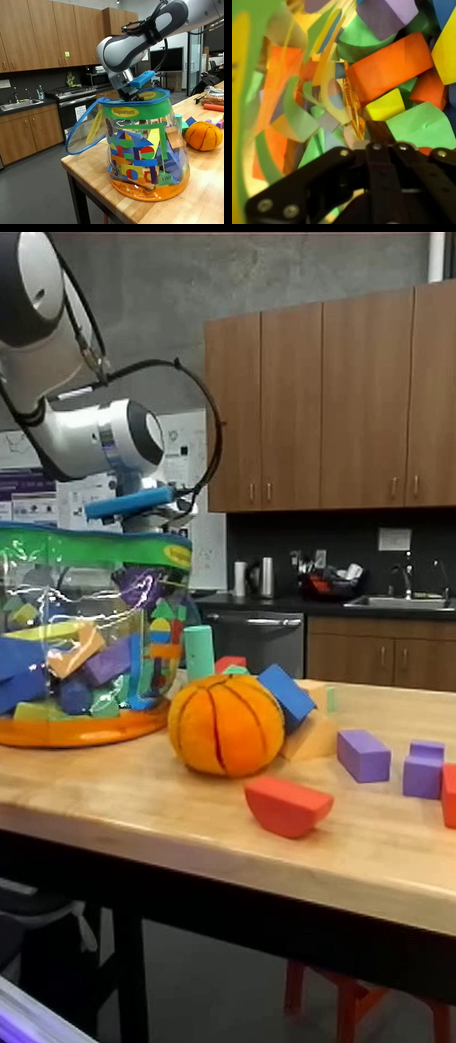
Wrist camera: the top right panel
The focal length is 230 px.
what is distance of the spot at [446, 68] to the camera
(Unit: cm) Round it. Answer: 20 centimetres.
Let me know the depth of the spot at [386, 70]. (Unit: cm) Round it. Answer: 21 centimetres.
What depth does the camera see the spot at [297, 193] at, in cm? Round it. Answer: 9 centimetres.
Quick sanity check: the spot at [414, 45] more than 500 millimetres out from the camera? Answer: No.
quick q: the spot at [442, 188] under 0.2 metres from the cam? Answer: Yes.
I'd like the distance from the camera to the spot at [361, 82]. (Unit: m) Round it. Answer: 0.21 metres.
